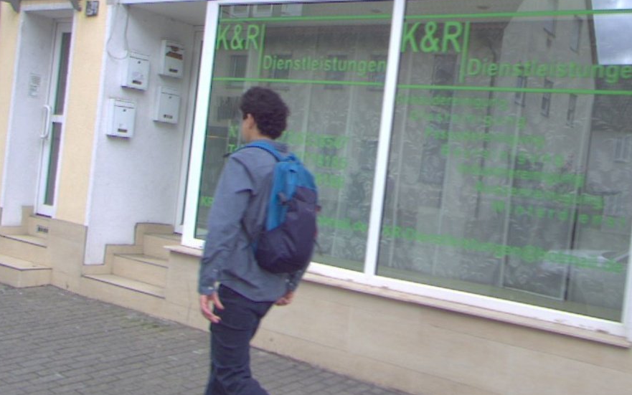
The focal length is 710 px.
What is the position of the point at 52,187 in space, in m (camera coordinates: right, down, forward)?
(-2.72, -0.10, 7.89)

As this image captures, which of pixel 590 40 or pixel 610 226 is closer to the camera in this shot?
pixel 610 226

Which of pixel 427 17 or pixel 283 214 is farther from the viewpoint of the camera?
pixel 427 17

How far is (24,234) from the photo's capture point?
25.5ft

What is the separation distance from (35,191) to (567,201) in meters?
5.75

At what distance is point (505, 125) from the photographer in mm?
4426

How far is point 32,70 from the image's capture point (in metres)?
7.67

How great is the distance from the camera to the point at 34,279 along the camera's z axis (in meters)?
6.86

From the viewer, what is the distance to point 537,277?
16.2ft

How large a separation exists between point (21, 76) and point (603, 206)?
5996 millimetres

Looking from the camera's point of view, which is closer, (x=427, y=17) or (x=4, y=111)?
(x=427, y=17)

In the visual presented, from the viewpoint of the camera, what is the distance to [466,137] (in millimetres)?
5455

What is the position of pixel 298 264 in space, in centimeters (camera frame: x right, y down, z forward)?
(-7, 28, 312)

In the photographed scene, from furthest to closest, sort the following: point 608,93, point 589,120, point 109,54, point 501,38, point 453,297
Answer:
point 109,54 → point 501,38 → point 589,120 → point 453,297 → point 608,93

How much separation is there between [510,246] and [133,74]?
3799 millimetres

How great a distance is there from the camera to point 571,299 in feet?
15.8

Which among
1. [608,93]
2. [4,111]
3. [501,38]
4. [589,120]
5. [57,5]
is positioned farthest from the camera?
[4,111]

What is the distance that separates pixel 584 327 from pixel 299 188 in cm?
198

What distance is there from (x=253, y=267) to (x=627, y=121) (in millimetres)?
2874

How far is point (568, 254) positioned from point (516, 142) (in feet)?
3.45

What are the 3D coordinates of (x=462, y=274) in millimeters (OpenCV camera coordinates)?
(1138, 576, 5349)

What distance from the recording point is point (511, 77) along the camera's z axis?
4.37 meters

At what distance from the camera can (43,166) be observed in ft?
25.7
